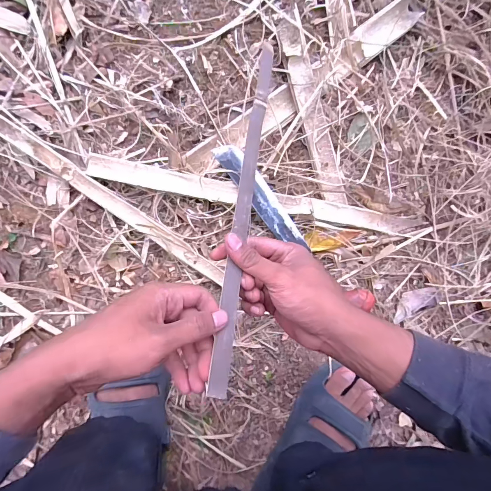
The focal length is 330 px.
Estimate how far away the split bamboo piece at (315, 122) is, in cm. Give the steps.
Opposite edges: (286, 18), (334, 202)
Real span ≈ 29.8 cm
Apparent span = √((334 − 286)² + (202 − 18)²) = 190 px
Depth = focal length × real span / apparent span = 330 × 29.8 / 190 = 51.8 cm
